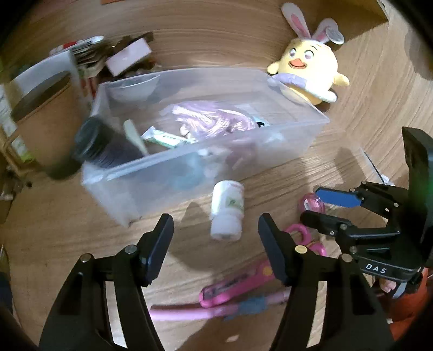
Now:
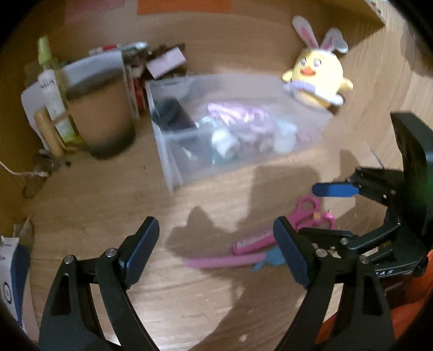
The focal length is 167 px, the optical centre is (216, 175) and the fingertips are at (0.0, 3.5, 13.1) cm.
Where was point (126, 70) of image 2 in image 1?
[79, 72]
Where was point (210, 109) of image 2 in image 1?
[176, 113]
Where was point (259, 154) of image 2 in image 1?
[234, 171]
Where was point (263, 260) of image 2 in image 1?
[236, 312]
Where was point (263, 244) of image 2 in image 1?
[236, 292]
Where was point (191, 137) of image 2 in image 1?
[132, 170]
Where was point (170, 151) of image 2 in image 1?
[111, 186]
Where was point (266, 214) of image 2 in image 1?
[243, 254]
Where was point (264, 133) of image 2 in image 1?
[240, 147]
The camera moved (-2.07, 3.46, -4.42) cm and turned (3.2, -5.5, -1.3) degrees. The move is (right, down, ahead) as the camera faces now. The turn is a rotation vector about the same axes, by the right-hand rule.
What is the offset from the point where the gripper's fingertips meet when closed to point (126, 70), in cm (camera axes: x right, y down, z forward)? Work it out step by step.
Same point in image 1: (79, 72)
Lens distortion: too large to triangulate
Depth ~ 20.6 cm
Right of the camera ~ -15.0 cm
Down from the camera ~ -17.4 cm
From the fingertips = (right, down, depth) - fingertips = (-15.0, -17.4, 20.6) - (0.0, 3.5, 13.1) = (-15.0, -20.9, 7.5) cm
If I closed now, would that point be between the fingertips? no
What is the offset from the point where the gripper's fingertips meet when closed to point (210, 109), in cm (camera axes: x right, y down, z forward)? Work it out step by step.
Same point in image 1: (176, 113)
Lens distortion: too large to triangulate
Depth ~ 24.4 cm
Right of the camera ~ -0.9 cm
Down from the camera ~ -10.2 cm
From the fingertips = (right, down, depth) - fingertips = (-0.9, -10.2, 24.4) - (0.0, 3.5, 13.1) = (-0.9, -13.7, 11.3) cm
If I closed now, would that point be between the fingertips? no
